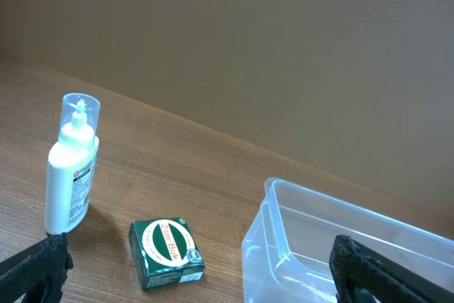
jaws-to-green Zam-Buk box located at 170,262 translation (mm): 29 to the left / 135 down / 116 forward
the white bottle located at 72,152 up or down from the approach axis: down
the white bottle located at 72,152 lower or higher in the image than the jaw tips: higher
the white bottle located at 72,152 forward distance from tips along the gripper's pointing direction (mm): 134
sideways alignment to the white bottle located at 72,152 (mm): 108 to the left
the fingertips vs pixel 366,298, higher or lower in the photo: higher
